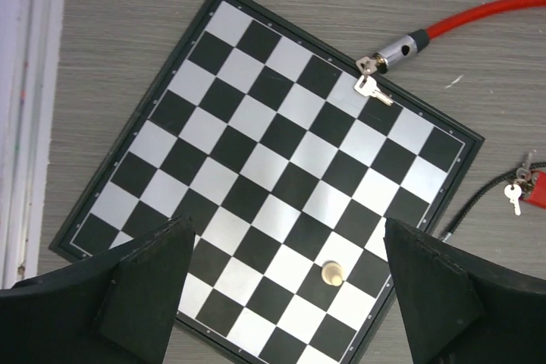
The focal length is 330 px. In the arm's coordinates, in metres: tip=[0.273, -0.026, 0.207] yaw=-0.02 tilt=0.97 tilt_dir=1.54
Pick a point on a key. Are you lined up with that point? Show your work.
Key: pixel (366, 87)
Where the gripper would land if it went straight down: (288, 219)
Error right in the image ~ 0.078 m
Error up in the image ~ 0.130 m
Image right, in the arm's axes = (cos(yaw), sin(yaw)) = (cos(-0.02), sin(-0.02)) = (1.000, -0.020)
Image up, in the arm's axes = (-sin(yaw), cos(yaw)) = (0.020, 1.000)
Move = error right * image right + error up * image up = 0.078 * (1.000, -0.020) + 0.130 * (0.020, 1.000) = (0.081, 0.128) m
Target = tip + move = (0.273, -0.026) + (0.081, 0.128) = (0.354, 0.102) m
Length of the move = sqrt(0.081**2 + 0.128**2) = 0.151 m
Lined up (within 0.02 m)? 0.151 >= 0.02, so no
